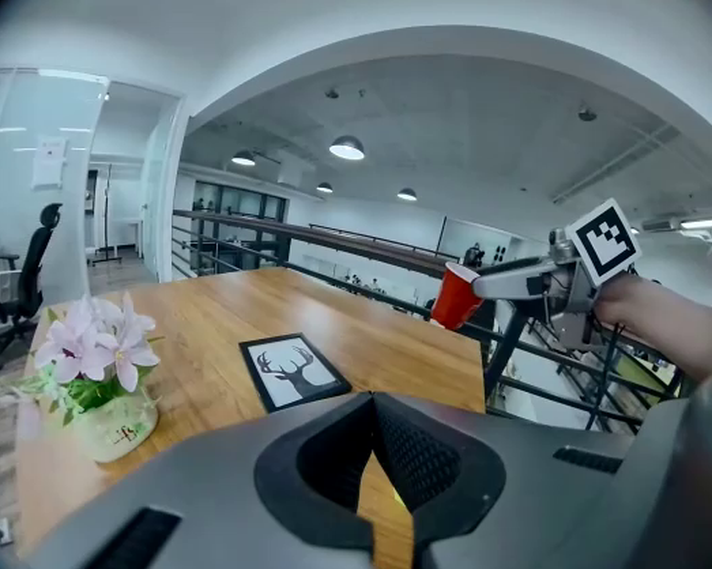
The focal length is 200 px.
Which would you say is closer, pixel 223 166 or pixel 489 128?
pixel 489 128

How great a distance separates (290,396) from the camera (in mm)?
303

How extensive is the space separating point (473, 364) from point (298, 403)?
0.483m

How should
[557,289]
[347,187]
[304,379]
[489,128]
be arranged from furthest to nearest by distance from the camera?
[347,187] → [489,128] → [304,379] → [557,289]

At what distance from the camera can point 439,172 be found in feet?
15.743

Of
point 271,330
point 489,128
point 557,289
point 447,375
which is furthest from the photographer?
point 489,128

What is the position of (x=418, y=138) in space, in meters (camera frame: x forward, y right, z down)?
(3.716, 1.266, -3.087)

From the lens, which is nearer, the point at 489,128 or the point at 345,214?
the point at 489,128

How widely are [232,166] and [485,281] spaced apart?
640.1 centimetres

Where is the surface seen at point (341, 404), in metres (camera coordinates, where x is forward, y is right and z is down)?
(0.091, -0.008, 0.059)

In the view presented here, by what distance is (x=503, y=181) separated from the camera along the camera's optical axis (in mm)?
4125

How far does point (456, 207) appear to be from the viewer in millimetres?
5007

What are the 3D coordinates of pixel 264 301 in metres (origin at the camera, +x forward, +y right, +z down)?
(0.644, -0.299, 0.053)

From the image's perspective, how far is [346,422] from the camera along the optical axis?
7.9 cm

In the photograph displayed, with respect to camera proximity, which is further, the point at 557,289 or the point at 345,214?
the point at 345,214

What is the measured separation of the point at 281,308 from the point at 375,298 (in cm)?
49.4

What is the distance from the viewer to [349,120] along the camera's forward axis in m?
3.599

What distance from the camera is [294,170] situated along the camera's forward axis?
5.228 metres

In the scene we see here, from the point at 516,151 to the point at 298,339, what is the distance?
4.912 meters

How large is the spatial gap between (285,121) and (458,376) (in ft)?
17.892

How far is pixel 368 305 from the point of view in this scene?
805 mm

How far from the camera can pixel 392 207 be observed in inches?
227.42

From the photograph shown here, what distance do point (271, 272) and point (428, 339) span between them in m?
0.759
